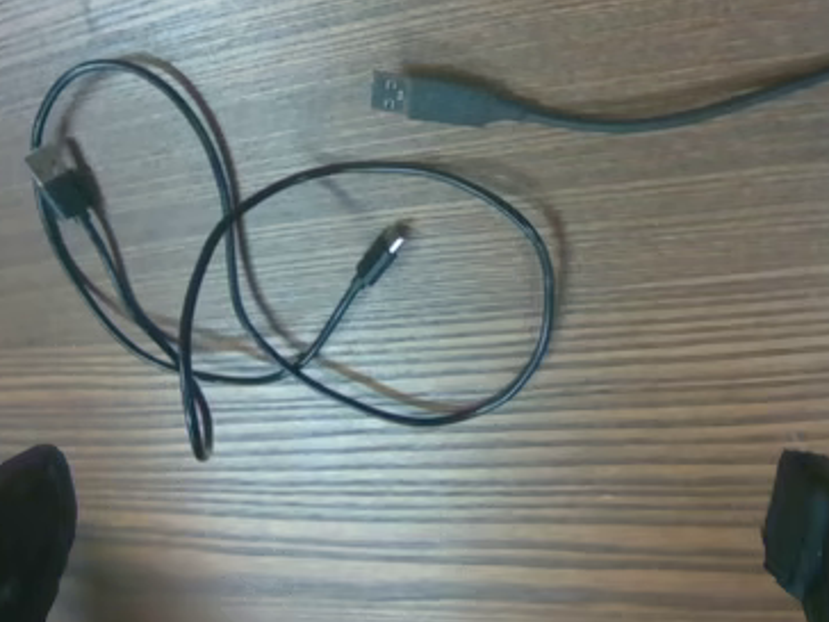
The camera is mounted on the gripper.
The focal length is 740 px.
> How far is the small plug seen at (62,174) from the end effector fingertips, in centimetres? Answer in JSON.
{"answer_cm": 24.1}
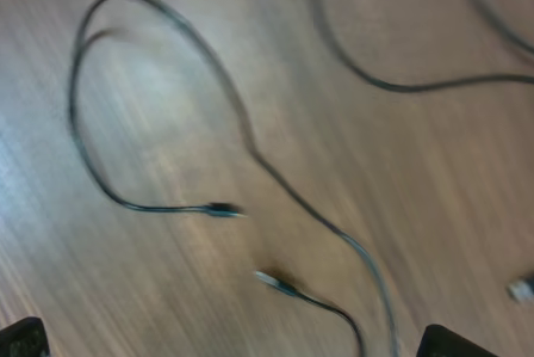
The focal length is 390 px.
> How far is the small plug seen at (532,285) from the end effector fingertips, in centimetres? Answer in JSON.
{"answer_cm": 30.3}
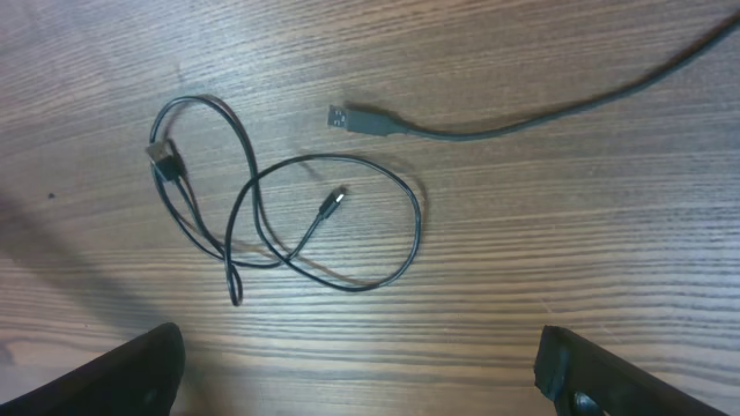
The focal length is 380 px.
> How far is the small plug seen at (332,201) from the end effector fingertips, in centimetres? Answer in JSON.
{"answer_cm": 16.8}
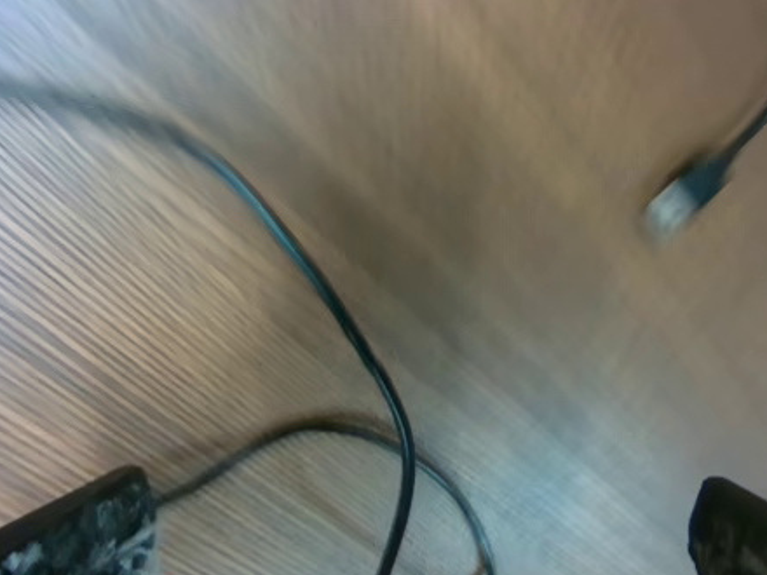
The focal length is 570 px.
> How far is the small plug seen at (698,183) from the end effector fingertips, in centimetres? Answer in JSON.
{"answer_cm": 15.2}
